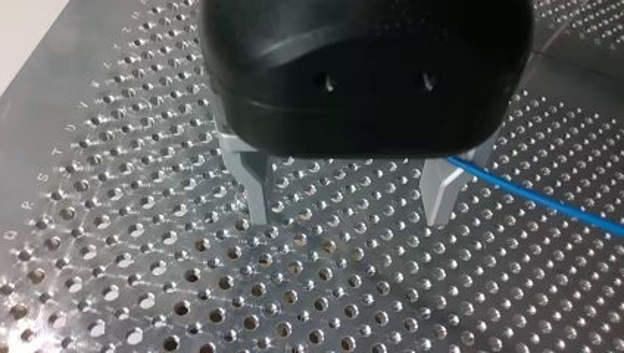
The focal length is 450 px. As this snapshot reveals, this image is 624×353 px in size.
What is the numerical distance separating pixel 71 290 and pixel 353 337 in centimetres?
16.4

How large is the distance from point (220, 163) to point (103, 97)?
0.093 meters

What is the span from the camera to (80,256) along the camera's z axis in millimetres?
257

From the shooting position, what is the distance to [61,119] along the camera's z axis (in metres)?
0.295

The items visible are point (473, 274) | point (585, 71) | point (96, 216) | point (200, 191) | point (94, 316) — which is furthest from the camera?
point (585, 71)

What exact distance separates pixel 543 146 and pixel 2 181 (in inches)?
16.34

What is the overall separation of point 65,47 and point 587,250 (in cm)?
42.7

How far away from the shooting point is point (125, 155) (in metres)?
0.295

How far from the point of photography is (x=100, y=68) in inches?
12.72

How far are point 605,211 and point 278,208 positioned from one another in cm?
28.2

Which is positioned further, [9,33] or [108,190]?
[9,33]

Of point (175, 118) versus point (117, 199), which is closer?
point (117, 199)

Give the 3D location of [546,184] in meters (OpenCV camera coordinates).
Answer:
(0.195, -0.005, 0.380)

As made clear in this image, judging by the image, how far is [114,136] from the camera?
0.299m

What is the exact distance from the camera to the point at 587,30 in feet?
1.709

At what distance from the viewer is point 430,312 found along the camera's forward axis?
29.5 cm

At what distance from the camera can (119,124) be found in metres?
0.305

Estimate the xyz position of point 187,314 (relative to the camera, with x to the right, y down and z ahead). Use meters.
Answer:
(-0.074, 0.071, 0.257)

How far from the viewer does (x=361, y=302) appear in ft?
0.940

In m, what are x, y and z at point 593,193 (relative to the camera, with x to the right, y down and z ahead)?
(0.241, 0.003, 0.390)

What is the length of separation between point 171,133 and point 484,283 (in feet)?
0.800

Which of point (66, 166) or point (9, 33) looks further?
point (9, 33)

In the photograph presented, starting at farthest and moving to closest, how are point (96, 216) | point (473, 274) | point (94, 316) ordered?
point (473, 274)
point (96, 216)
point (94, 316)
